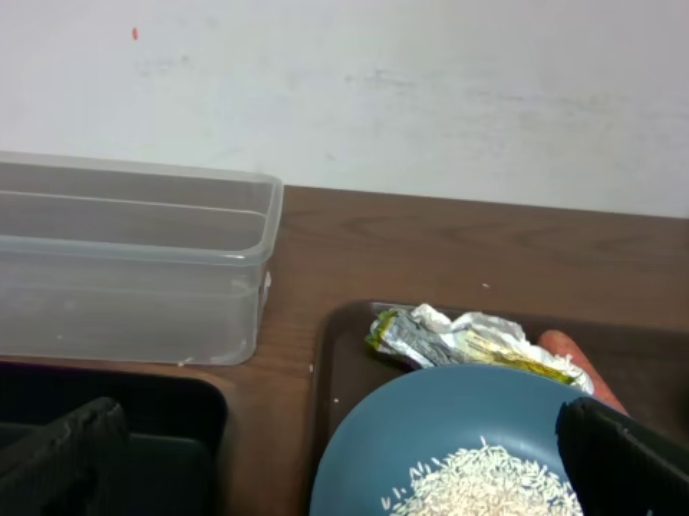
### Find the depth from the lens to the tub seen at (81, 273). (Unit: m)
0.280 m.

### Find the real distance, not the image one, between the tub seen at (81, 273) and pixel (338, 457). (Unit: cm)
18.7 cm.

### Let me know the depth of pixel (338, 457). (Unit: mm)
240 mm.

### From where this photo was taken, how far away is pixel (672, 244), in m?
0.590 m.

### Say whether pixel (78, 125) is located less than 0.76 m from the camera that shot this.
Yep.

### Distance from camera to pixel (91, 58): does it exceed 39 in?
Nope.

